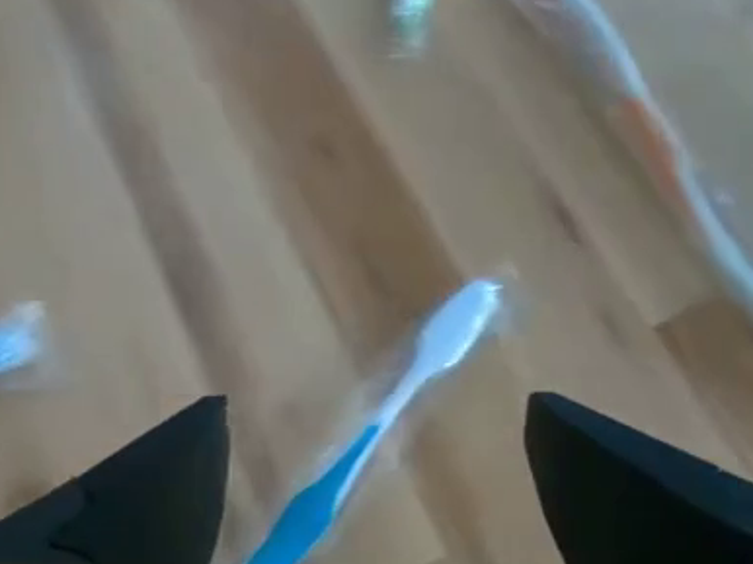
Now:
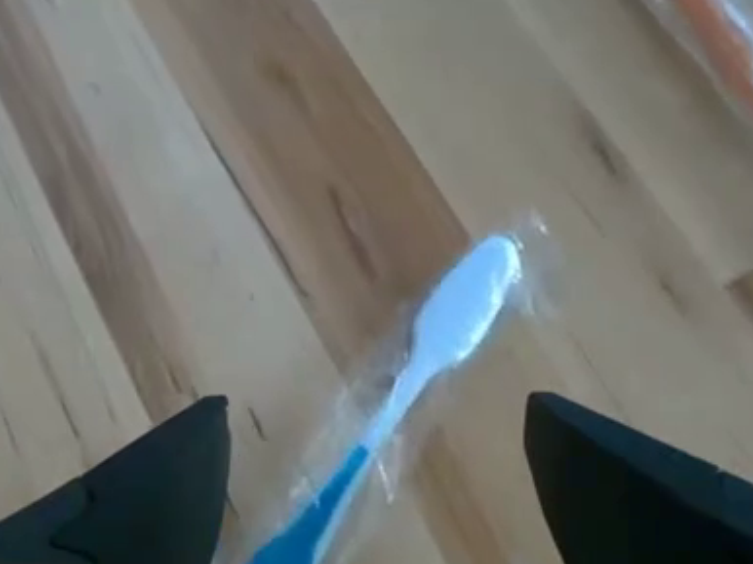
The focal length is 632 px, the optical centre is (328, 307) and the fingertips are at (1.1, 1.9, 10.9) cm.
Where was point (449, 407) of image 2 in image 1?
[439, 403]
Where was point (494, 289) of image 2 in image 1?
[477, 319]
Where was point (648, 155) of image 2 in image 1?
[600, 226]
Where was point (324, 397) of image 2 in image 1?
[347, 388]
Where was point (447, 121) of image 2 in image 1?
[450, 191]
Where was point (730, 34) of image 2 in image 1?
[660, 139]
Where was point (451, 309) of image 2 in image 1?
[444, 331]
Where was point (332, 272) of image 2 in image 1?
[356, 298]
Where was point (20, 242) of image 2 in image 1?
[129, 263]
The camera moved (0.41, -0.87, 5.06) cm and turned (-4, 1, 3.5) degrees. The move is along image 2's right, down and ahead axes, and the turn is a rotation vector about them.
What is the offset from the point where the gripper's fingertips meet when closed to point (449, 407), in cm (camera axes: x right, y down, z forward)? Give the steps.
Same point in image 1: (439, 403)
Lens distortion: small
Without the rotation = (439, 403) rotated by (4, -1, -3.5) degrees = (431, 352)
Shift in y = 352 - 407 = -55 px
Pixels from centre = 352 - 307 = 45 px
Depth = (focal length * move down - pixels from centre * move ahead) / shift = (632 * (-0.87) - 45 * 5.06) / (-55) = (-549.84 - 227.7) / (-55) = -777.54 / (-55) = 14.1 cm
Right of the camera = (x - centre x) * depth / focal length = (449 - 328) * 14.1 / 632 = 2.7 cm
Down from the camera = (y - centre y) * depth / focal length = (407 - 307) * 14.1 / 632 = 2.2 cm
Offset = (right, down, depth) - fingertips = (2.7, 2.2, 14.1) - (1.1, 1.9, 10.9) = (1.6, 0.3, 3.2) cm
Between the fingers? no
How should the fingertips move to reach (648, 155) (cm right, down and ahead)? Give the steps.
Same point in image 1: (600, 226)
Lens distortion: small
Without the rotation = (600, 226) rotated by (4, -1, -3.5) degrees = (583, 165)
Shift in x = 583 - 648 = -65 px
Pixels from centre = 583 - 328 = 255 px
Depth = (focal length * move right - pixels from centre * move ahead) / shift = (632 * 0.41 - 255 * 5.06) / (-65) = (259.12 - 1290.3) / (-65) = -1031.18 / (-65) = 15.9 cm
Right of the camera = (x - centre x) * depth / focal length = (648 - 328) * 15.9 / 632 = 8.1 cm
Down from the camera = (y - centre y) * depth / focal length = (155 - 307) * 15.9 / 632 = -3.8 cm
Offset = (right, down, depth) - fingertips = (8.1, -3.8, 15.9) - (1.1, 1.9, 10.9) = (7.0, -5.7, 5.0) cm
Between the fingers? no
